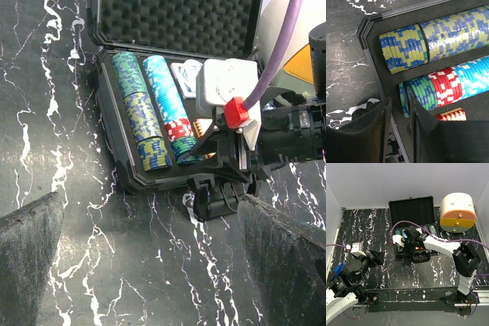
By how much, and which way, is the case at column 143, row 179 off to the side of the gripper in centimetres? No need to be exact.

left: 1 centimeter

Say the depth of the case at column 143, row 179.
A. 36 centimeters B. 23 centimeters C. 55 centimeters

A

